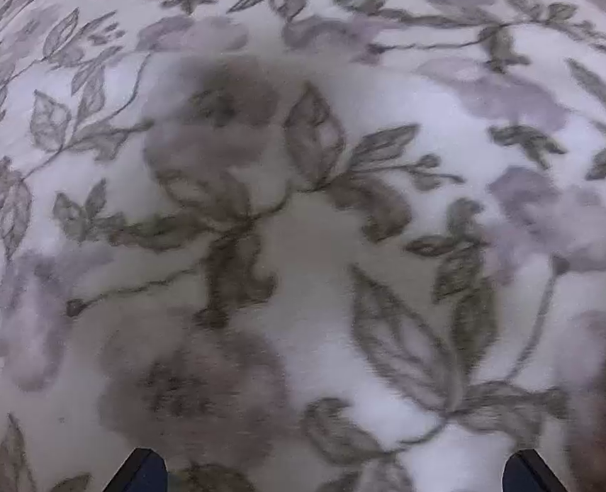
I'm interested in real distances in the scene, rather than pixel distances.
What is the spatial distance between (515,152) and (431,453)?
0.13 m

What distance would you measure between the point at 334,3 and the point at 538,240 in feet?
0.56

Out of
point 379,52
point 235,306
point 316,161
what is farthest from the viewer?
point 379,52

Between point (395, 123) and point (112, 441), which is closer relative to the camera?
point (112, 441)

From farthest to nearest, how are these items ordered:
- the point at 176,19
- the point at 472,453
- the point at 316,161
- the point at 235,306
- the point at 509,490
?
the point at 176,19
the point at 316,161
the point at 235,306
the point at 472,453
the point at 509,490

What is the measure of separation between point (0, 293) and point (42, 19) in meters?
0.23

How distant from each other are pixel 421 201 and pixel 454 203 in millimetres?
13

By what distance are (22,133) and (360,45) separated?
0.19 metres

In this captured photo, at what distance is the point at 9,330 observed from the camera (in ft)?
0.52

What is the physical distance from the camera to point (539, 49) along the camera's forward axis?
0.20m

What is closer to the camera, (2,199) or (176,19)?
(2,199)

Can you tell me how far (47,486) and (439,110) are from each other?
229mm

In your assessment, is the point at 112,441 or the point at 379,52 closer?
the point at 112,441

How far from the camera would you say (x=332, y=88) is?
190 mm

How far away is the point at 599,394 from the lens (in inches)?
5.18

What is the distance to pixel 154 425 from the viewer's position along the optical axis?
13.9 centimetres

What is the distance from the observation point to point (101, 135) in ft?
0.64

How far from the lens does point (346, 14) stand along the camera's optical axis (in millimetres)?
219

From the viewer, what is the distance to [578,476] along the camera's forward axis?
12.0 cm

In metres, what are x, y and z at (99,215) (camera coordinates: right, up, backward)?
(-0.088, 0.017, -0.176)

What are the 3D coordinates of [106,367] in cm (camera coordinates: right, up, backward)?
(-7.5, -4.3, -14.9)

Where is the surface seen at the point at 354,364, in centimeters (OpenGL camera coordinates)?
(1.8, -4.0, -14.4)

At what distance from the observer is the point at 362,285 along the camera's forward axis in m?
0.15
